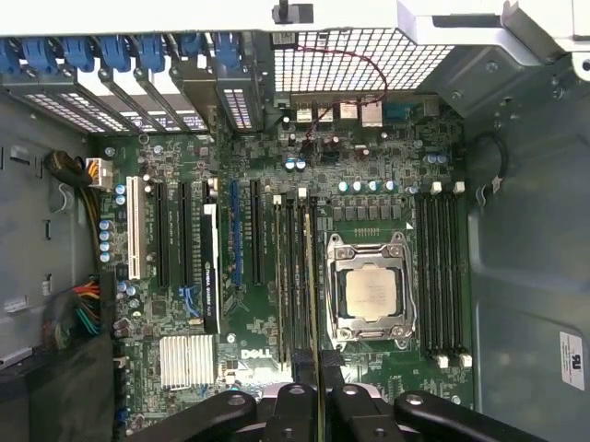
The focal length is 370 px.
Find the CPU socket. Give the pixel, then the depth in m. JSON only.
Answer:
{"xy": [371, 293], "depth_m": 0.313}

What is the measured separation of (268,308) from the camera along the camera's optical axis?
317mm

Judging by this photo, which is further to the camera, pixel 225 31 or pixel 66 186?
pixel 66 186

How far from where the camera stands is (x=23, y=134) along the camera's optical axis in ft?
0.770

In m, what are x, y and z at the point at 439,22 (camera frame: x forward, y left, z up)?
(0.191, -0.076, 0.108)

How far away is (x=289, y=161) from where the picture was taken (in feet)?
1.026

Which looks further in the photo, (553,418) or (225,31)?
(553,418)

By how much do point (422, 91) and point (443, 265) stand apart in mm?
149

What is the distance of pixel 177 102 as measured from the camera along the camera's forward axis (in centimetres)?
24.7

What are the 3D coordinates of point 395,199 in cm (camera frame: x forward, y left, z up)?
(32.3, -8.9, 2.3)

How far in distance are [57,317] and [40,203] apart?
0.260ft

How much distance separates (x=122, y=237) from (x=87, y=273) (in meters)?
0.040

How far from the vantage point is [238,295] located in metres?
0.316

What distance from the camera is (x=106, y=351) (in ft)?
0.913

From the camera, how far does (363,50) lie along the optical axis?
0.222m

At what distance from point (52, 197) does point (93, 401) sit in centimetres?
14.9

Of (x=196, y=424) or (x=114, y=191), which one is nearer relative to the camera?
(x=196, y=424)

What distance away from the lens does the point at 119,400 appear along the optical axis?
30.7 cm
